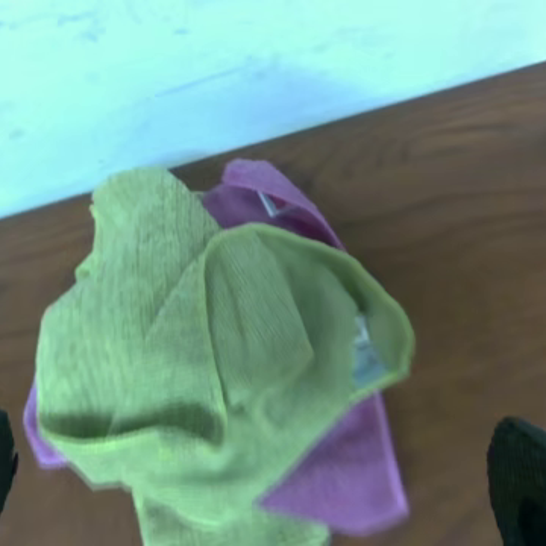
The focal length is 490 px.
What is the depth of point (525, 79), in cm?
44.6
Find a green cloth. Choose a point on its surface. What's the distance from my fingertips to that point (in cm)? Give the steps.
Where the fingertips would meet: pixel (246, 451), depth ≈ 9.5 cm
Green cloth: pixel (199, 379), depth ≈ 23.9 cm
Ahead = object depth − fingertip depth = 23.9 − 9.5 = 14.4 cm
Right of the fingertips ≈ -2.3 cm
Down from the fingertips ≈ 1.8 cm
Straight-line distance = √(ahead² + right² + down²) = √(14.4² + (-2.3)² + 1.8²) = 14.7 cm
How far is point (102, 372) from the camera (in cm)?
25.8
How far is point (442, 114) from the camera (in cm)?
43.4
